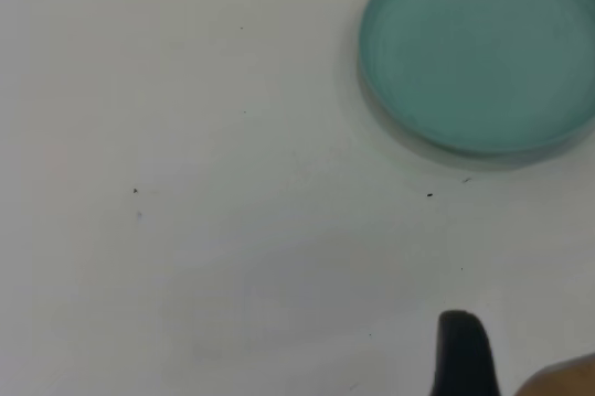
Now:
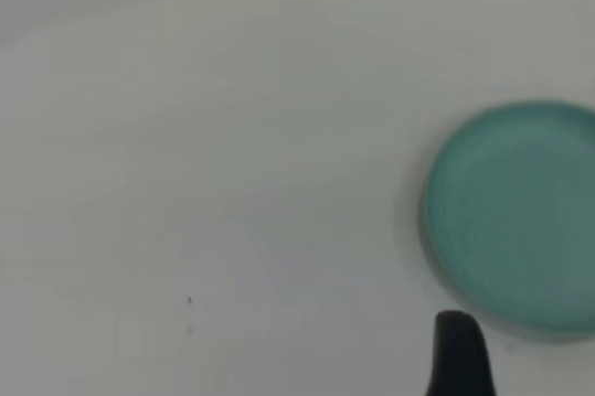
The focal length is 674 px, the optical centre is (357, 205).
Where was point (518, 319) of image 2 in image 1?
[472, 148]
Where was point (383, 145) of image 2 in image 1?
[316, 15]
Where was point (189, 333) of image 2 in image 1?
[141, 217]
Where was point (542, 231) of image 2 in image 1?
[487, 66]
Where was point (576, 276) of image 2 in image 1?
[527, 101]
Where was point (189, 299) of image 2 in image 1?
[136, 186]
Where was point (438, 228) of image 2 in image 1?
[381, 79]
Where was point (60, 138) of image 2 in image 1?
out of view
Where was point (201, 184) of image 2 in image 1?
[135, 80]
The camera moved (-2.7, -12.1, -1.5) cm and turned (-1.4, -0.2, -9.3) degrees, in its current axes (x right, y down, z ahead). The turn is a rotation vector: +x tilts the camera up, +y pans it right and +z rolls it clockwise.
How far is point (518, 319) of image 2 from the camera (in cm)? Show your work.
In image 1: (472, 148)
Lens distortion: small
Corrected for the turn = (472, 148) rotated by (1.4, 0.2, 9.3) degrees = (484, 151)
Shift in y = 151 - 319 = -168 px
Pixels from centre = 151 - 205 = -54 px
Depth = (focal length * move down - pixels from centre * move ahead) / shift = (674 * (-12.1) - (-54) * (-1.5)) / (-168) = (-8155.4 - 81) / (-168) = -8236.4 / (-168) = 49.0 cm
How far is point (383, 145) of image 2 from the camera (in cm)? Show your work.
In image 1: (316, 15)
Lens distortion: small
Corrected for the turn = (316, 15) rotated by (1.4, 0.2, 9.3) degrees = (351, -7)
Shift in y = -7 - 145 = -152 px
Pixels from centre = -7 - 205 = -212 px
Depth = (focal length * move down - pixels from centre * move ahead) / shift = (674 * (-12.1) - (-212) * (-1.5)) / (-152) = (-8155.4 - 318) / (-152) = -8473.4 / (-152) = 55.7 cm
